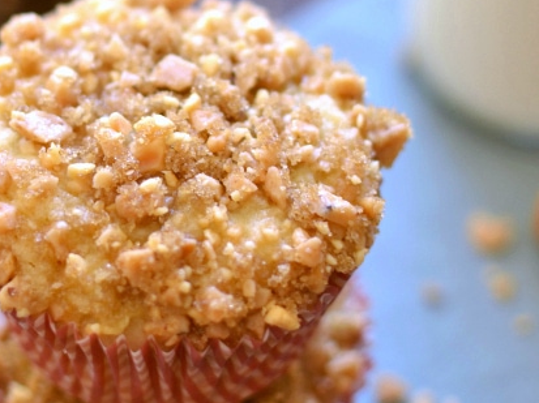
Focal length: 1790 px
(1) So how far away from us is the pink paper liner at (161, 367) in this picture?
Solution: 30.1cm.
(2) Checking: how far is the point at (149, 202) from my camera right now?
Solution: 29.9cm.
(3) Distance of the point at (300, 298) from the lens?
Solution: 29.9cm.
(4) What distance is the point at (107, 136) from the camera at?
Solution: 30.5cm.
